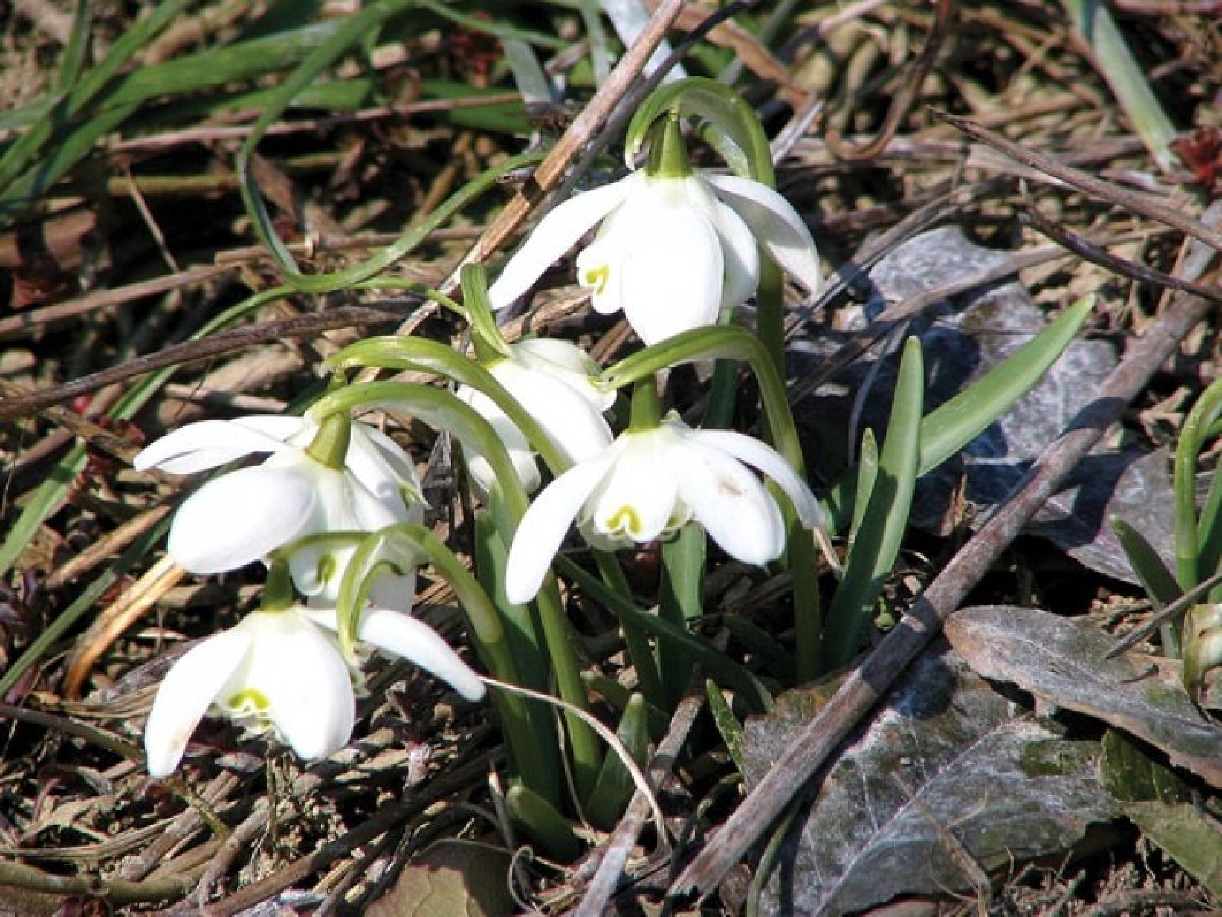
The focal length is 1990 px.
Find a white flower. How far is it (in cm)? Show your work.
Location: (287, 679)
Edge pixels: (150, 712), (446, 645)
Span in pixels = sqrt((446 - 150)**2 + (712 - 645)**2) = 303 px
Physical span ~ 4.1 cm
Distance from the camera = focal length * physical span / span in pixels = 1990 * 4.1 / 303 = 26.9 cm
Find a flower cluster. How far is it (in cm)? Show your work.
Location: (503, 450)
Edge pixels: (145, 729), (805, 234)
Span in pixels = sqrt((805 - 145)**2 + (729 - 234)**2) = 825 px
Physical span ~ 11.5 cm
Distance from the camera = focal length * physical span / span in pixels = 1990 * 11.5 / 825 = 27.7 cm
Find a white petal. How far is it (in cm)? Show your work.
Location: (671, 268)
Edge pixels: (668, 336), (674, 188)
Span in pixels = sqrt((674 - 668)**2 + (336 - 188)**2) = 148 px
Physical span ~ 2.2 cm
Distance from the camera = focal length * physical span / span in pixels = 1990 * 2.2 / 148 = 29.6 cm
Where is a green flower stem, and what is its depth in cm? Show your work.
Location: (515, 508)
Edge pixels: (411, 382), (598, 767)
Span in pixels = sqrt((598 - 411)**2 + (767 - 382)**2) = 428 px
Physical span ~ 6.2 cm
Distance from the camera = focal length * physical span / span in pixels = 1990 * 6.2 / 428 = 28.8 cm
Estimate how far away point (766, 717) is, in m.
0.314
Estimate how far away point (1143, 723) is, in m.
0.306
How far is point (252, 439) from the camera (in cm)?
28.2
